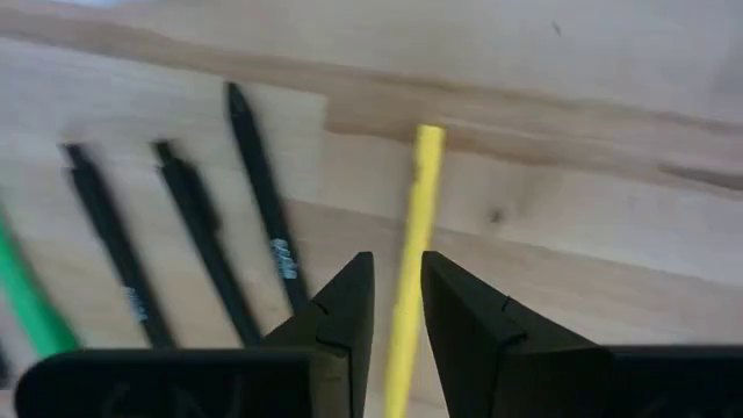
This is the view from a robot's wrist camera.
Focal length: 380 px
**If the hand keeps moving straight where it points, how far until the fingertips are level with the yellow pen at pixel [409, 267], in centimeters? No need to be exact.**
4 centimeters.

